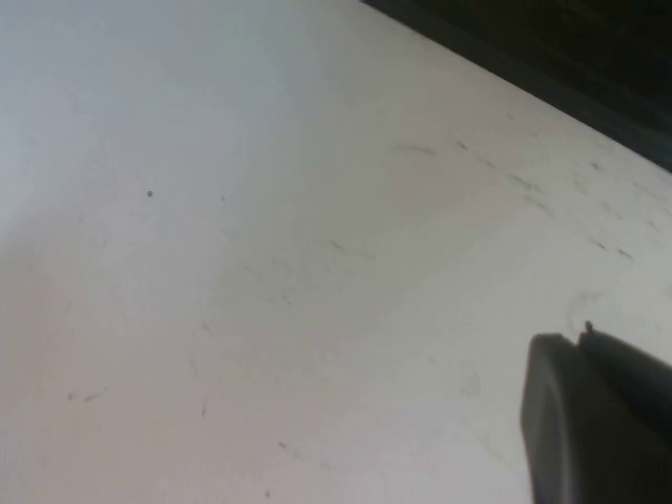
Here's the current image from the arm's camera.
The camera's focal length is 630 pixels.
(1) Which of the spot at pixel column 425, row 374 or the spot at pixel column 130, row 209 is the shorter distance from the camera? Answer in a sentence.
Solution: The spot at pixel column 425, row 374 is nearer.
